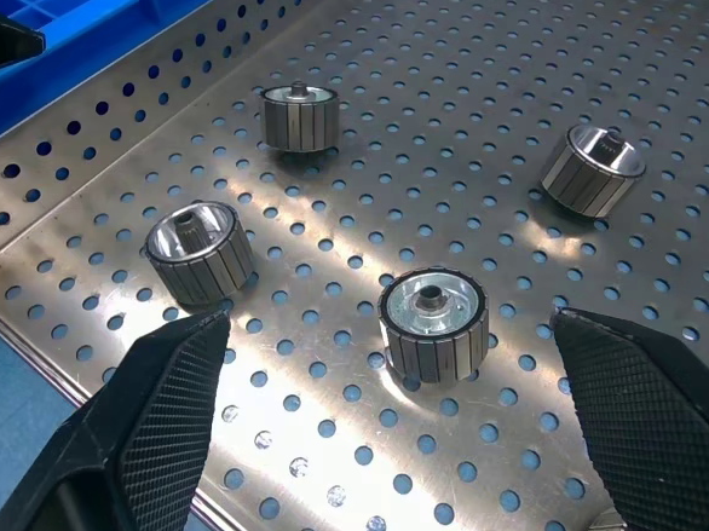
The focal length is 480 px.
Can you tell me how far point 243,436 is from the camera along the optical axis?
17.2 centimetres

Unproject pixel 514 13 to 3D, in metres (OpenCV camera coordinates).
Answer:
(0.107, -0.169, 0.326)

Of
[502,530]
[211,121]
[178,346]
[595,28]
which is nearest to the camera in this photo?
[178,346]

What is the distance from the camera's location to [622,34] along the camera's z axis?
0.32 metres

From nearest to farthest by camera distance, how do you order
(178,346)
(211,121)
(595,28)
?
(178,346)
(211,121)
(595,28)

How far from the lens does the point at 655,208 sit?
0.773 feet

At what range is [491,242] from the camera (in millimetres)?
222

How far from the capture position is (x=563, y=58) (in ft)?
0.98

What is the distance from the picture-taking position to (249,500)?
16.0cm

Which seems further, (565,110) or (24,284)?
(565,110)

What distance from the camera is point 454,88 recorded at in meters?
0.28

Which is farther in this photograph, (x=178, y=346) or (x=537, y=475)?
(x=537, y=475)

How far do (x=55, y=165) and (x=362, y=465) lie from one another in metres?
0.19

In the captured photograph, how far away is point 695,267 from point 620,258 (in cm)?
3.3

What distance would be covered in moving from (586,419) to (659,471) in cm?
2.1

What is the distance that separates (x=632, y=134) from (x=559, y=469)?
18.6 centimetres

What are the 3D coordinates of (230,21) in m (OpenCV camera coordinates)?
(-0.068, -0.135, 0.263)

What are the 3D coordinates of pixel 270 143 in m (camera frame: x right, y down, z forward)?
(-0.041, -0.060, 0.236)

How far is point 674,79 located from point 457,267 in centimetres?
20.0

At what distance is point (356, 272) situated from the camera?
0.21 m

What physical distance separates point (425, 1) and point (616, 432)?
32.5 cm

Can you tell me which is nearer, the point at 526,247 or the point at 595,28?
the point at 526,247

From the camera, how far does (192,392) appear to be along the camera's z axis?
8.0 centimetres
